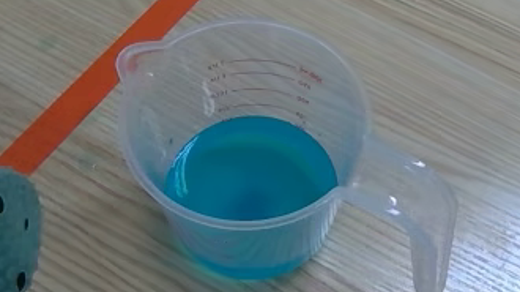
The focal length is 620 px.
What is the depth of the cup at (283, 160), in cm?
26.1
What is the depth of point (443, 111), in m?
0.34
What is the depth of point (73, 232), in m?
0.29
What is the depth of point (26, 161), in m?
0.30
